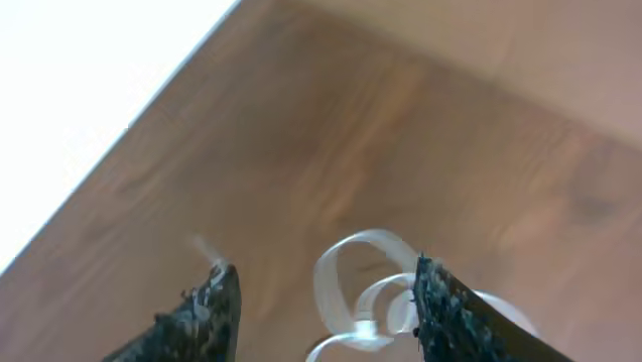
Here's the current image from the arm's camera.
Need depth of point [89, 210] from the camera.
46.3 cm
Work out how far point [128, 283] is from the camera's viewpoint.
41.7 cm
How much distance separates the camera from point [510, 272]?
33.2 cm
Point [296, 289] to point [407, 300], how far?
12.2 cm
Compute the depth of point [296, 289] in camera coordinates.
37.2 cm
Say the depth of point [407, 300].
34.4 cm
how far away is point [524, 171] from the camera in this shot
35.9 cm
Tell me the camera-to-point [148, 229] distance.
43.5 cm
